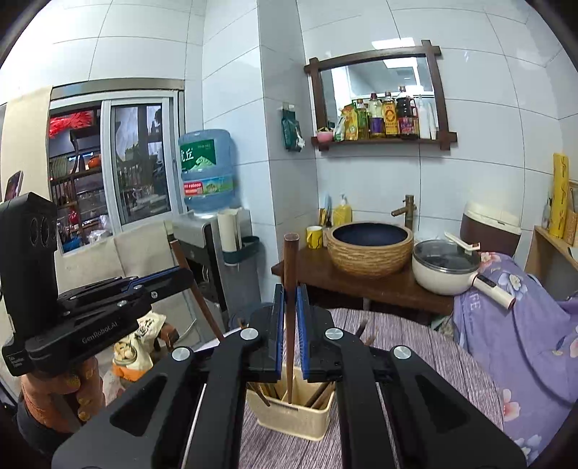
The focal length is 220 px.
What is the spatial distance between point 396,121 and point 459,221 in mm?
564

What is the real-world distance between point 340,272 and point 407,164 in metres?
0.618

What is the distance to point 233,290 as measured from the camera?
3.494 feet

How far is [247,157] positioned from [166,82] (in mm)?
694

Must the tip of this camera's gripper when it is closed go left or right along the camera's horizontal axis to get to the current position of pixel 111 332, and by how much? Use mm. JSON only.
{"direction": "left", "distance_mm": 89}

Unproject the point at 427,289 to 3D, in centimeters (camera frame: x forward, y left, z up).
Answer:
(67.0, -49.7, -20.3)

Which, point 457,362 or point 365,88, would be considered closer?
point 457,362

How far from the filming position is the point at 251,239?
3.464ft

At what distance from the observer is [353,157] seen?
1101 mm

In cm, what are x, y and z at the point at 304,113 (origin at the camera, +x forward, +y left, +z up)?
(109.9, -8.8, 65.8)

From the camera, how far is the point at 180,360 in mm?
61

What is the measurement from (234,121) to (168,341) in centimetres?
99.5

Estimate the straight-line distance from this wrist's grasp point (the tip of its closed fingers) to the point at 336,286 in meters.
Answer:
0.746

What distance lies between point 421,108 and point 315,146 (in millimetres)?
626

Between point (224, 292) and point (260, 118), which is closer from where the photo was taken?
point (260, 118)

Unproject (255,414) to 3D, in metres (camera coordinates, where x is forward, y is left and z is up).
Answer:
(0.300, 0.059, -0.328)

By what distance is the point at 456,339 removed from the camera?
509 millimetres

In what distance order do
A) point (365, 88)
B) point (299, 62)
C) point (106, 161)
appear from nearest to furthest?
point (106, 161)
point (365, 88)
point (299, 62)

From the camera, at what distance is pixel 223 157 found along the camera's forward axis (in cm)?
95.1

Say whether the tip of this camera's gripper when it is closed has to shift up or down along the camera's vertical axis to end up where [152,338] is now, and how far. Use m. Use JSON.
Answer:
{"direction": "down", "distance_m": 0.296}

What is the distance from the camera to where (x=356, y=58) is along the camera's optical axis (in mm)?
847

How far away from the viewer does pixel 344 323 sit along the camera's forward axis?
1.951ft

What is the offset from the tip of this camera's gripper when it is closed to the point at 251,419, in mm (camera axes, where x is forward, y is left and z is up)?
(193, 74, -334)

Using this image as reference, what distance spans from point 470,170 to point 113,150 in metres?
1.731

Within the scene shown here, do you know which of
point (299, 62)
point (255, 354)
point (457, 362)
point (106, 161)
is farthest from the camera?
point (299, 62)

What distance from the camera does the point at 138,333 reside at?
520mm
